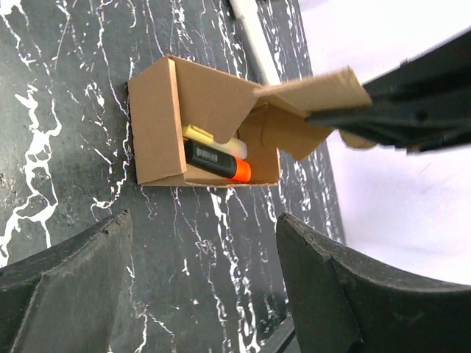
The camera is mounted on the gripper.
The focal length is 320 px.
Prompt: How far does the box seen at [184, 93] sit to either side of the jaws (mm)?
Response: Probably 17 mm to the left.

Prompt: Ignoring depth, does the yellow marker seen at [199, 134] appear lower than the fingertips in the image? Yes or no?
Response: No.

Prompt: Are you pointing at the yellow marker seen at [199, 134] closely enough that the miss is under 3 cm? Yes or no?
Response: no

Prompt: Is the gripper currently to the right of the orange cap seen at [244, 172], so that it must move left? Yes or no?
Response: no

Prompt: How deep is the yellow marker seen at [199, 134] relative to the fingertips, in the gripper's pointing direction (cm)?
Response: 13.6 cm in the pointing direction.

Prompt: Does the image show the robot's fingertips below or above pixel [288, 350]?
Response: The robot's fingertips appear above pixel [288, 350] in the image.

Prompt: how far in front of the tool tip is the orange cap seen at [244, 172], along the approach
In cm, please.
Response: 15.2 cm along the approach axis.

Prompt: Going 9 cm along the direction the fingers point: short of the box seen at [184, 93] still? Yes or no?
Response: yes

